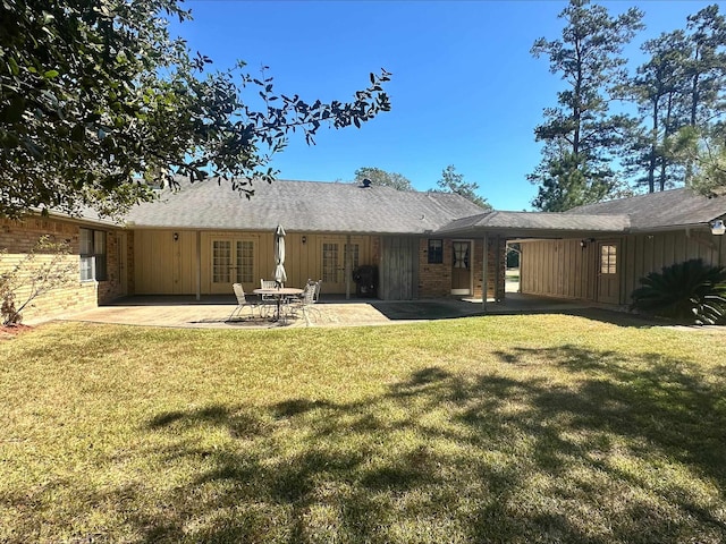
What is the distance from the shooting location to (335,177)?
62.0 metres

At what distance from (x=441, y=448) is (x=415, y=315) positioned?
24.5 feet

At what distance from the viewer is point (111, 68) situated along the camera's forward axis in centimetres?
223

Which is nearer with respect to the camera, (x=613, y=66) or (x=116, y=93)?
(x=116, y=93)

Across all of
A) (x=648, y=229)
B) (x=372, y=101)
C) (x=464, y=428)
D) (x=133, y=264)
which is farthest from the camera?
(x=133, y=264)

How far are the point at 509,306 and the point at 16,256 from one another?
13.0m

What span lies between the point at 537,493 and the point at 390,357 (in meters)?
3.65

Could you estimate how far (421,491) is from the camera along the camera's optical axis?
9.35ft

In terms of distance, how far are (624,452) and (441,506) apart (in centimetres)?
185

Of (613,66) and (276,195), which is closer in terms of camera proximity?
(276,195)

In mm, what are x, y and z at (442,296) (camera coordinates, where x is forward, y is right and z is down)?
(15352, 3050, 930)

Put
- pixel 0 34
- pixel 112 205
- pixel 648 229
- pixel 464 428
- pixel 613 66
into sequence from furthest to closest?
pixel 613 66 → pixel 648 229 → pixel 112 205 → pixel 464 428 → pixel 0 34

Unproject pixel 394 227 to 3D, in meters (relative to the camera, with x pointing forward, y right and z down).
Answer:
(14.25, 1.10, -1.59)

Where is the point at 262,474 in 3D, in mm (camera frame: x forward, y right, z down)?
(3045, -759, 1532)

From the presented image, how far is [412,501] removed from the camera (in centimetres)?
273

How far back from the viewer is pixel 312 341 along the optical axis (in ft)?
24.7

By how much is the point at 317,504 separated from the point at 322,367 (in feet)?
10.4

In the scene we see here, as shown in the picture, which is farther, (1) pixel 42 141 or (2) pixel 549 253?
(2) pixel 549 253

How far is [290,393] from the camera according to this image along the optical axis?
4773 millimetres

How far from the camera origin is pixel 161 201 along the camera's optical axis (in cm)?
1371

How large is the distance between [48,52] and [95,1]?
52 centimetres

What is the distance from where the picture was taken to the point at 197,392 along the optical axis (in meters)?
4.79

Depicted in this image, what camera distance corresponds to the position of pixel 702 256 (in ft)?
34.5
